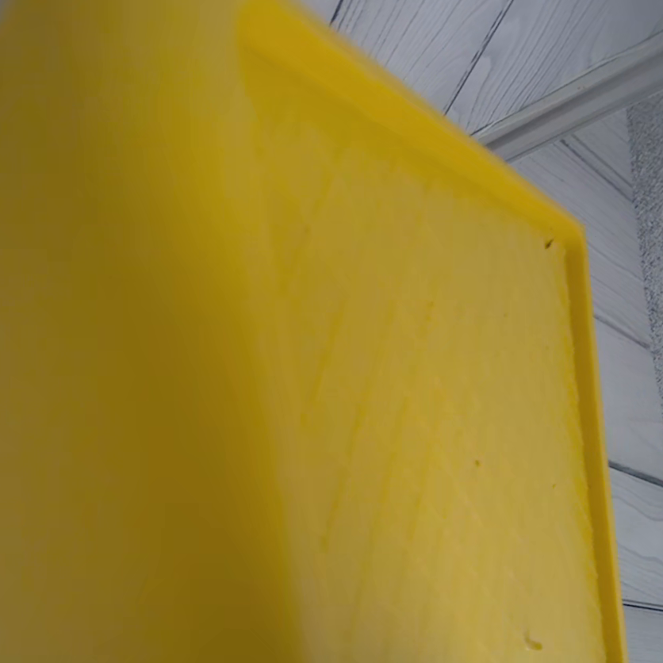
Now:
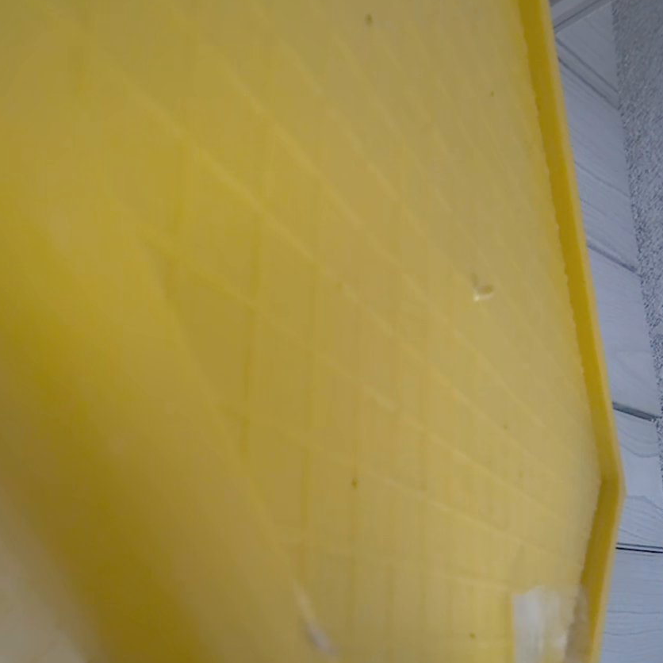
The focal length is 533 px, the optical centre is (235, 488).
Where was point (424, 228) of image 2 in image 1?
[501, 454]
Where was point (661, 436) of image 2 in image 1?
out of view
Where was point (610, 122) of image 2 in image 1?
[625, 213]
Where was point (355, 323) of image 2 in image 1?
[464, 547]
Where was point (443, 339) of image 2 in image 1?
[513, 529]
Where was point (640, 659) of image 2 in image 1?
out of view
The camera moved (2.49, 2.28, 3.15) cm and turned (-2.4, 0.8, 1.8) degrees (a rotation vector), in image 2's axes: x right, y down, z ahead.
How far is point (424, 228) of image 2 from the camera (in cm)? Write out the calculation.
In image 1: (501, 454)
Lens distortion: small, but non-square pixels can throw off triangulation
Depth by eye ≈ 7.8 cm
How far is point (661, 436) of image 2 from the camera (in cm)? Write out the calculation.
In image 1: out of view, so can't triangulate
Depth by eye ≈ 50.2 cm
